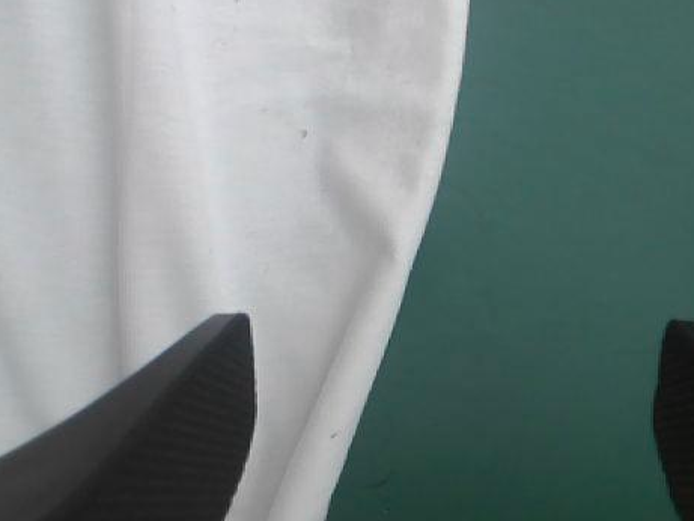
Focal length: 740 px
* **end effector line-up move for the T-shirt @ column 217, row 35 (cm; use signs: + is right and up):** (-8.5, 2.5)
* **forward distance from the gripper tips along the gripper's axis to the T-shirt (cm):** 16.7
